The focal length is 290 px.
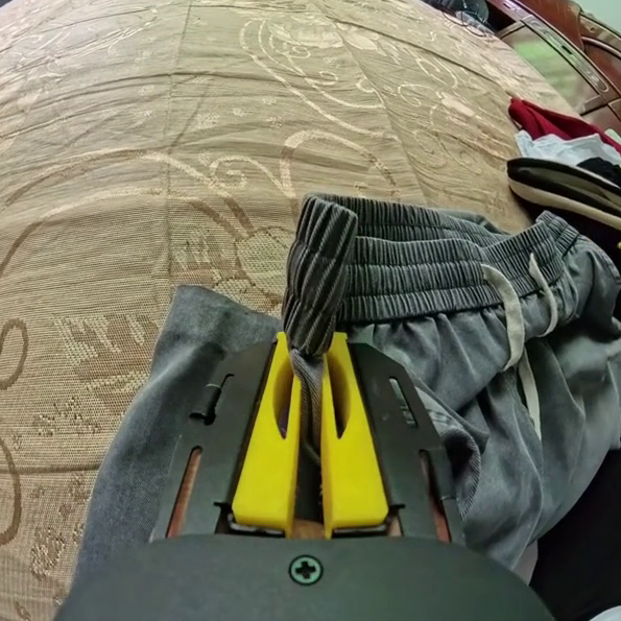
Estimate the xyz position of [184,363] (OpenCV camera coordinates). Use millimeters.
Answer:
(-74, 30, 161)

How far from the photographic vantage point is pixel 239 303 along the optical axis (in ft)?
0.64

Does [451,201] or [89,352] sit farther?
[451,201]

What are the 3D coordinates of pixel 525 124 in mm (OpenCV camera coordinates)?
(497, -444, 501)

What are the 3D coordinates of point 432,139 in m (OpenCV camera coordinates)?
(0.172, -0.245, 0.361)

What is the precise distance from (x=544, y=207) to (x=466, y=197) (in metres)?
0.16

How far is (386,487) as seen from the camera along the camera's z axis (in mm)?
64

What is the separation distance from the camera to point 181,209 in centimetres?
20.9

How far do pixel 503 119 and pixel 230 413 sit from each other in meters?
0.78

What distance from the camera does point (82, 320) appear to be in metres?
0.16

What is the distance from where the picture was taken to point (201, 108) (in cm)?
25.4

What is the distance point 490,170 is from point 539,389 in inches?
13.50

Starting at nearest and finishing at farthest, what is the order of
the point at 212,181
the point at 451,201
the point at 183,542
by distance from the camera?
1. the point at 183,542
2. the point at 212,181
3. the point at 451,201

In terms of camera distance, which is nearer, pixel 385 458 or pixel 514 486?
pixel 385 458

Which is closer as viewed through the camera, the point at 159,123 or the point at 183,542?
the point at 183,542

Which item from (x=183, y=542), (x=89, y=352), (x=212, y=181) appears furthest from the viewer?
(x=212, y=181)

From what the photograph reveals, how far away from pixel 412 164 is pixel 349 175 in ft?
0.30

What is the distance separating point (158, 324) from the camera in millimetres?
177

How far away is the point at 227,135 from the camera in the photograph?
249 millimetres

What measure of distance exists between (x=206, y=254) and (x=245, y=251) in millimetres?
29

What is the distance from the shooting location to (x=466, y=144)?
391mm

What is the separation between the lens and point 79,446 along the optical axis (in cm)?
13.3

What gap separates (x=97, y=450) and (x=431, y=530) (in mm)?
181
